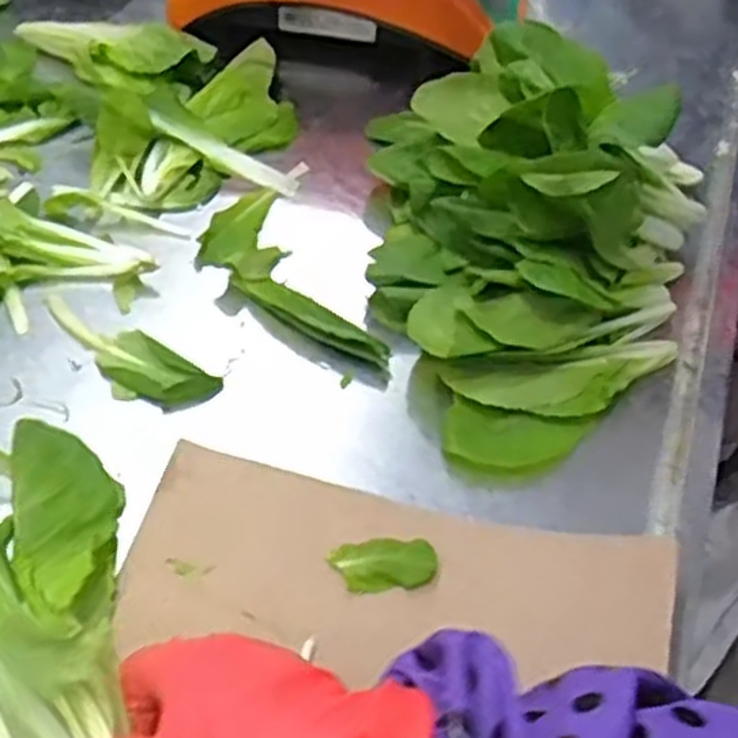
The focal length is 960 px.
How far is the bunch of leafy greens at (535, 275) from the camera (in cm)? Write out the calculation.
Edge pixels: (529, 19), (529, 474)
True size ≈ 29.2 cm
Apparent size = 474 - 19 = 455 px
Depth = focal length × true size / apparent size = 960 × 29.2 / 455 = 61.6 cm
